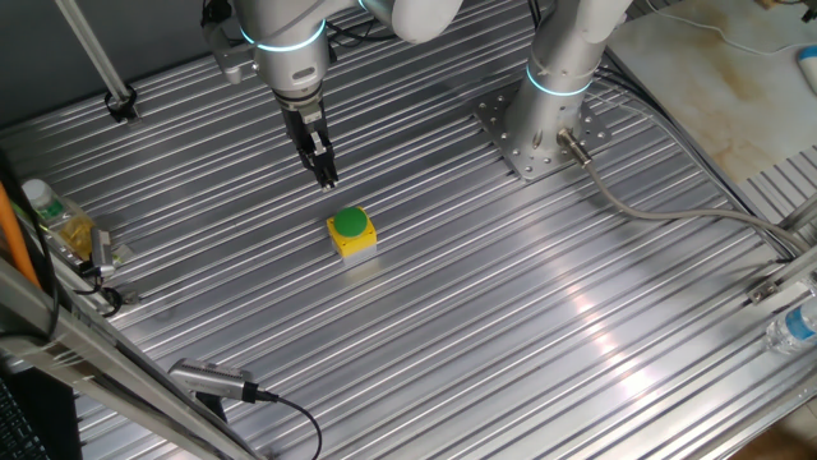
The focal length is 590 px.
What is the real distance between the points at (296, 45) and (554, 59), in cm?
51.6
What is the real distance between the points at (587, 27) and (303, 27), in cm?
49.4
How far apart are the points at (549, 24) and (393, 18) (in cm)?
45.7
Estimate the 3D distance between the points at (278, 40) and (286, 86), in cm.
7.8
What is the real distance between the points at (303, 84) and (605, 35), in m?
0.54
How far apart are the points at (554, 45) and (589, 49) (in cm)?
5.7
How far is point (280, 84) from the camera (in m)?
0.74
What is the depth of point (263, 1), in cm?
62.1
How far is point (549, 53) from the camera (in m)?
1.02
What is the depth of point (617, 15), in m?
0.94
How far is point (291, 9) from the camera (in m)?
0.64
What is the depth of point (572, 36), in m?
0.96
